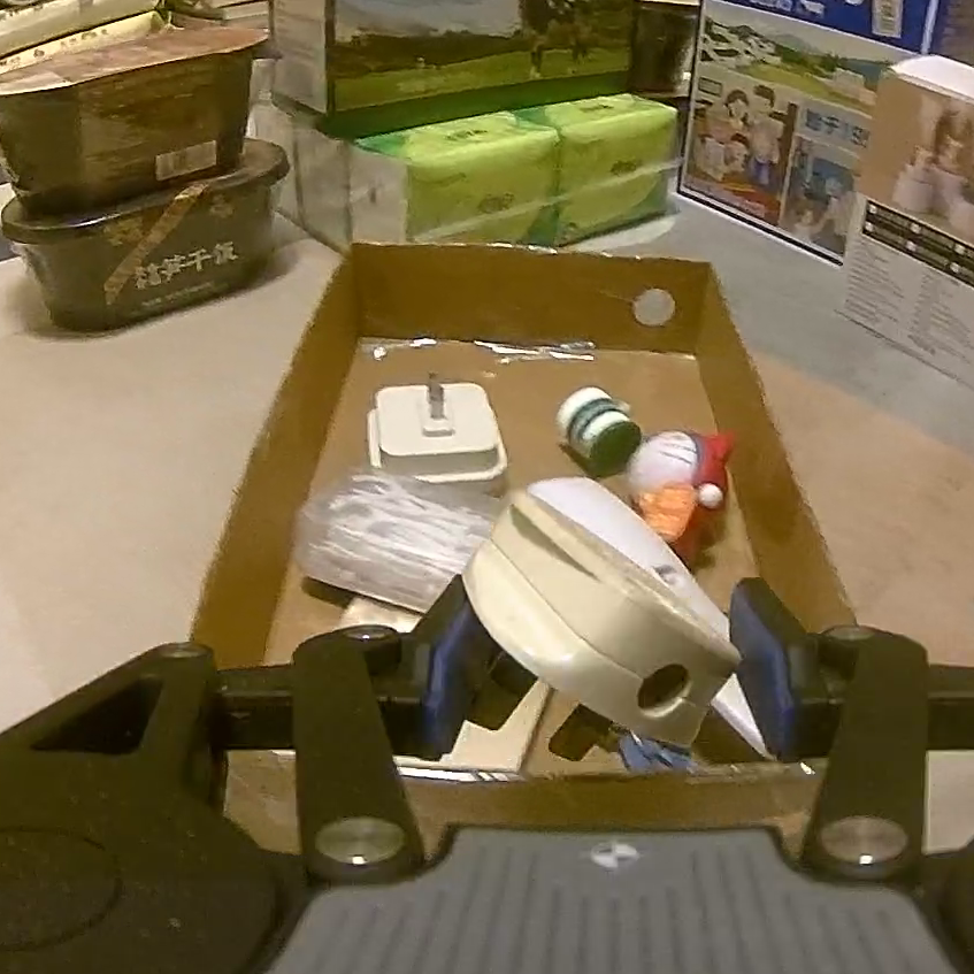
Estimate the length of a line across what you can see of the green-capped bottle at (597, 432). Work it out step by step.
Real size ≈ 3.7 cm
Opposite edges: (571, 459), (624, 406)
Size in pixels = √((624 - 571)² + (459 - 406)²) = 75 px
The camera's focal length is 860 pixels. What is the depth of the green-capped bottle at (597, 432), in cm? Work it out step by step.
Depth = focal length · real size / size in pixels = 860 · 3.7 / 75 = 42.4 cm
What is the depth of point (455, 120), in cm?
59.5
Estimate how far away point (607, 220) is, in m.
0.67
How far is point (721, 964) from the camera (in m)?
0.05
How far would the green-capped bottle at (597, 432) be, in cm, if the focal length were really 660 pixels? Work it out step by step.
Depth = focal length · real size / size in pixels = 660 · 3.7 / 75 = 32.6 cm
